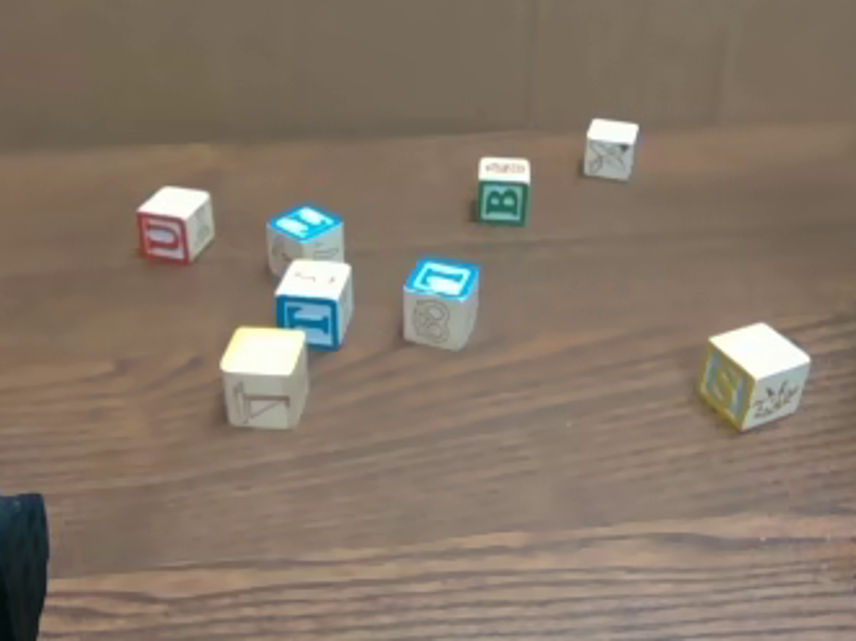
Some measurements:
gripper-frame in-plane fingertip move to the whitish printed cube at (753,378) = Right 13.6 centimetres, then down 12.7 centimetres
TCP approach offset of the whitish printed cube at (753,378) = 20.9 centimetres
